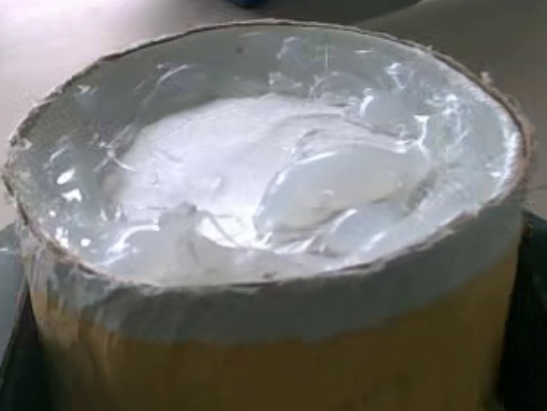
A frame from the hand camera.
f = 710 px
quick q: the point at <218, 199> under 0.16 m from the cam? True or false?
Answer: True.
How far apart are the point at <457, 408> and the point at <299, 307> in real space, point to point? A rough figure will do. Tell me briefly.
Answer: About 0.02 m apart.
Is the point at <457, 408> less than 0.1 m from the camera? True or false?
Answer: True.
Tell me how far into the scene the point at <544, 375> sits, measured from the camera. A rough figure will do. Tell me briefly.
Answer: Around 0.07 m.
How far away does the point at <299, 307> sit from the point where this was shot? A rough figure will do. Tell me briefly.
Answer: Depth: 0.06 m.
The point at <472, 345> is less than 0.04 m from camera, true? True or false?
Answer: False.
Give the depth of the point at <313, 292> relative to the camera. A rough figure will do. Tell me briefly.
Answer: It's roughly 0.06 m from the lens.
